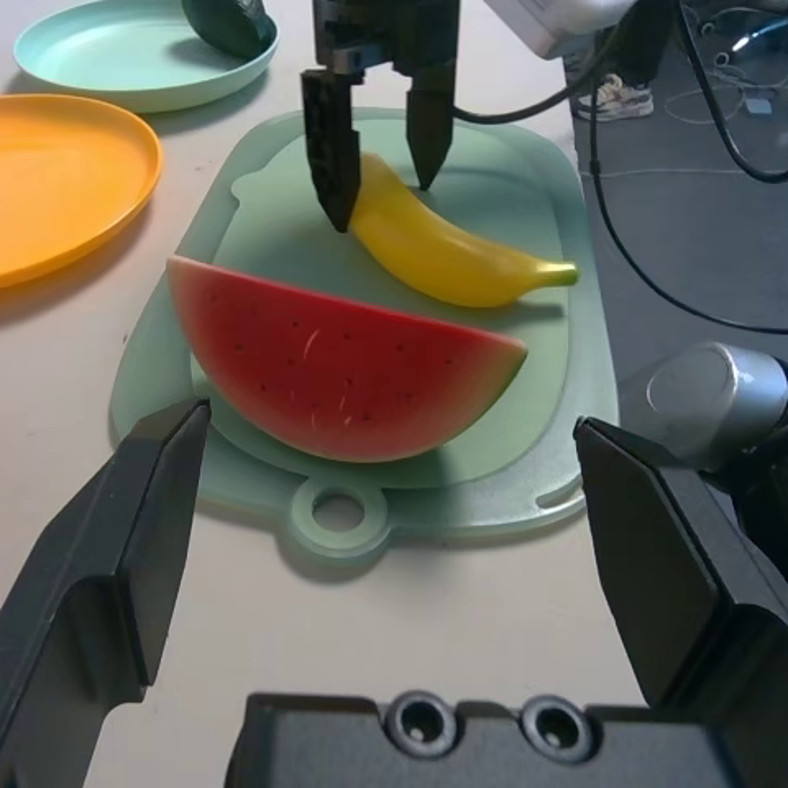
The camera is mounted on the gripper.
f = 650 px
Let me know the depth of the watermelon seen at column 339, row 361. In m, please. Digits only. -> 0.212
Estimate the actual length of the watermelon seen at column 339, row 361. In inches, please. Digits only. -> 4.3
